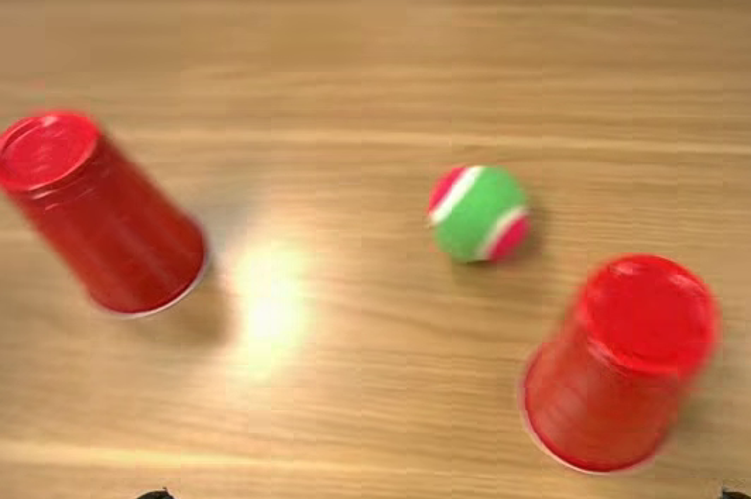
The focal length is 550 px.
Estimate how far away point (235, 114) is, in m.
0.474
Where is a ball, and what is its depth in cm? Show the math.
Location: (477, 203)
Edge pixels: (428, 216), (527, 210)
Size in pixels = sqrt((527 - 428)^2 + (216 - 210)^2) = 99 px
Actual size: about 6.5 cm
Distance from the camera = focal length * actual size / size in pixels = 550 * 6.5 / 99 = 36.1 cm
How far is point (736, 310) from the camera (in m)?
0.368
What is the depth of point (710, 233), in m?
0.398
